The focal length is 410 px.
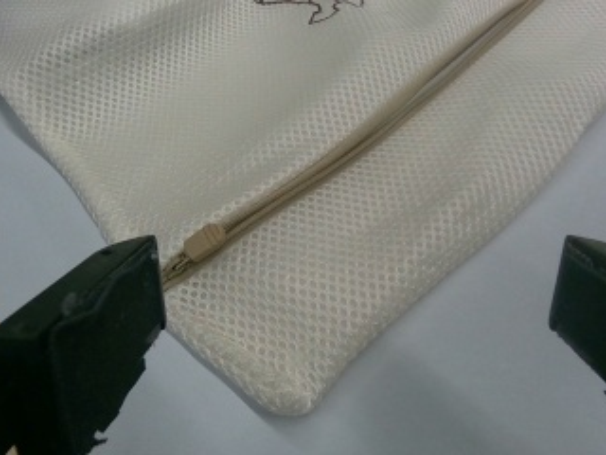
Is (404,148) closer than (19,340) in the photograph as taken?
No

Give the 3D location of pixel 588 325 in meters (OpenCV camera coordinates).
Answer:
(0.056, 0.019, 0.078)

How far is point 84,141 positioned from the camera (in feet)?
0.729

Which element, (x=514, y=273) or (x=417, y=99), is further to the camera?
(x=417, y=99)

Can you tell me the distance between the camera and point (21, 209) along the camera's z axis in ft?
0.685

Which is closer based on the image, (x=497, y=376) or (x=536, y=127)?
(x=497, y=376)

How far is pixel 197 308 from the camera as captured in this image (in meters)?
0.158

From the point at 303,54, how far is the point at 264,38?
0.032 m

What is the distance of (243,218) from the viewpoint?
17.5 centimetres

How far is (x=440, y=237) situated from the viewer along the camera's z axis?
0.534ft

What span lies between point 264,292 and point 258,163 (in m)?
0.066

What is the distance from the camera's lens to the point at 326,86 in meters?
0.217

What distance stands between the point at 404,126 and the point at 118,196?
5.56 inches

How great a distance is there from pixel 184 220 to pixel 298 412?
93 mm

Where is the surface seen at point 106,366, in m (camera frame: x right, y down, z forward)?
(-0.033, 0.024, 0.071)

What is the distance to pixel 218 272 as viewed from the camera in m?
0.163

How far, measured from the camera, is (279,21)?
259mm

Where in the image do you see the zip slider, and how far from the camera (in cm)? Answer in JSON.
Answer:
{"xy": [203, 239], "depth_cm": 16.6}
